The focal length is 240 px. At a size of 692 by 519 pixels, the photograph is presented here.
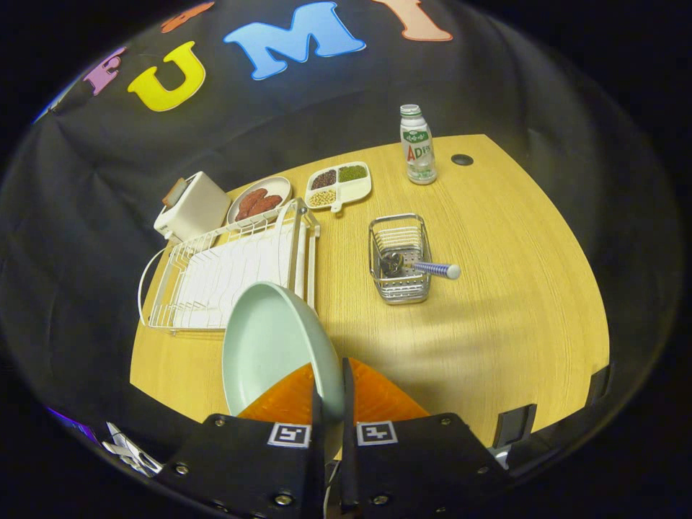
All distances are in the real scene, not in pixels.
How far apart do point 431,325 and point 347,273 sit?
170 millimetres

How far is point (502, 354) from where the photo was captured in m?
0.233

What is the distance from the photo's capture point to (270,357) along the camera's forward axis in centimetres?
20.1

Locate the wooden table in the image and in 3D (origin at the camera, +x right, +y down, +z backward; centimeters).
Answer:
(517, 324), at (23.8, 9.9, -24.9)

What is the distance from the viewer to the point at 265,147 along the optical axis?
2.211ft

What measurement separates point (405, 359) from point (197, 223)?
0.575 meters

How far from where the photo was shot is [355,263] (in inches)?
15.95

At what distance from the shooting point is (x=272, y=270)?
1.414 ft

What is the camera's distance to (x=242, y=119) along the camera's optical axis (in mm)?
564

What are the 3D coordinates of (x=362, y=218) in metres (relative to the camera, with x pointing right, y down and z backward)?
(0.034, -0.092, -0.459)

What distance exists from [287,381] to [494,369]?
267mm

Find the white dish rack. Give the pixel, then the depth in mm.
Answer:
(215, 277), 474 mm

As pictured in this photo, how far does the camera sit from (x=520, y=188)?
1.249ft

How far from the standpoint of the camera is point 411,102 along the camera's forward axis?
0.549 meters

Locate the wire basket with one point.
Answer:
(400, 259)

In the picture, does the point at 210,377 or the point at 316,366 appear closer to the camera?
the point at 316,366

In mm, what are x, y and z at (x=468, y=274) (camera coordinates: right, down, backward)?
(187, 25, -325)

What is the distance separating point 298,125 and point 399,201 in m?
0.461

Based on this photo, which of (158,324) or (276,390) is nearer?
(276,390)

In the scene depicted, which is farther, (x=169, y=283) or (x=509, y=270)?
(x=169, y=283)
